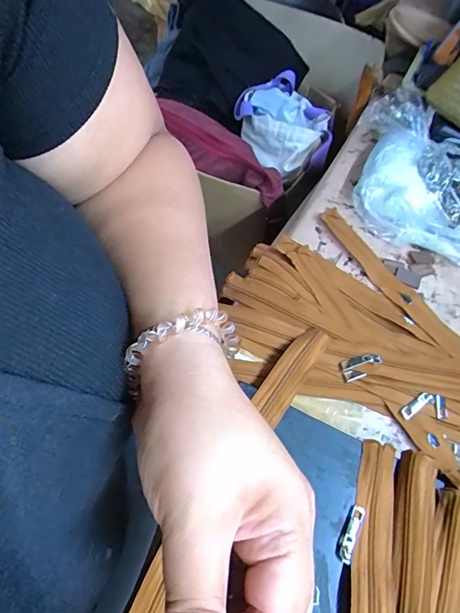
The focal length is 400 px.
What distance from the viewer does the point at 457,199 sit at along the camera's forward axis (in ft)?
1.614

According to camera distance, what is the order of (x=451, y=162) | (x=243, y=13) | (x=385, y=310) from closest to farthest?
(x=385, y=310) < (x=451, y=162) < (x=243, y=13)

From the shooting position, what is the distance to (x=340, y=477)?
33.8cm

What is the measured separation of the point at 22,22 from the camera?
0.513 ft

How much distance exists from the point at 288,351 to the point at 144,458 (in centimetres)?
25.5

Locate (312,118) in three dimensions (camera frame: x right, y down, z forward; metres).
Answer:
(0.155, -0.351, 0.751)

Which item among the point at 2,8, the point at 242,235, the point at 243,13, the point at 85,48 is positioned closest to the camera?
the point at 2,8

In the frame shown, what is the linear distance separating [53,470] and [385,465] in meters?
0.284

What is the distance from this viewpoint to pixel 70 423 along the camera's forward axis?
0.520ft

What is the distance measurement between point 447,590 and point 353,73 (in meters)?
0.980

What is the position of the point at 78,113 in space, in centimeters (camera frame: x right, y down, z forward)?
(-7.4, -9.4, 19.6)

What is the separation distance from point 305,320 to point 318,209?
177 millimetres

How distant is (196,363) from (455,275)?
17.29 inches

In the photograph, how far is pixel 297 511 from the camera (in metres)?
0.158

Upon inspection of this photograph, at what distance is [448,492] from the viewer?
0.328m

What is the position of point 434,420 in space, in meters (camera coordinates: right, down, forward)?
(0.198, 0.111, 0.389)

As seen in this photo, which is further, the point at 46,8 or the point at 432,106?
the point at 432,106

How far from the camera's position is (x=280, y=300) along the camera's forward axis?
16.94 inches

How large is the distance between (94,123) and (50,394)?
0.447 feet

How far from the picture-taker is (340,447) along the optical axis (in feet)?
1.154

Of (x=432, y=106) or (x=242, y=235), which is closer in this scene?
(x=432, y=106)

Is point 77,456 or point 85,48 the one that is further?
point 85,48

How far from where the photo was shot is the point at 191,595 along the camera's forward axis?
14.1cm
